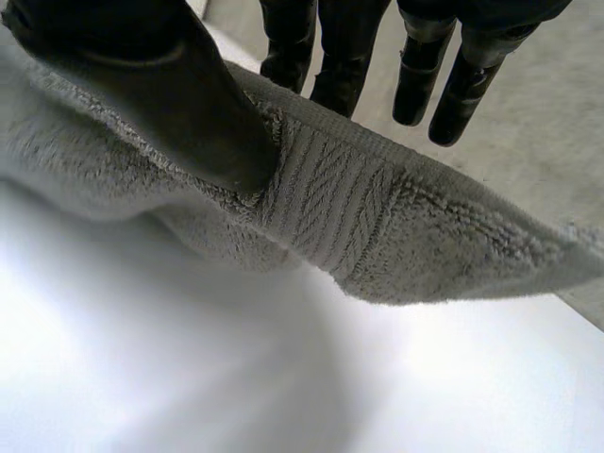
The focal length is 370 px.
Q: What's the distance to point (565, 104) from the camera position? Round it.
A: approx. 57 cm
Q: Let me check the distance from point (394, 60) to point (590, 181). Round it.
A: approx. 40 cm
Q: What is the true 3D distance from point (541, 357) to point (572, 41)? Round it.
A: approx. 46 cm
Q: What distance is point (590, 181) from the camera at? Round it.
A: approx. 58 cm
Q: What is the depth value of point (394, 60)? Round it.
A: approx. 72 cm
Q: Determine the distance from point (554, 109) to point (563, 141). Round it.
A: approx. 5 cm
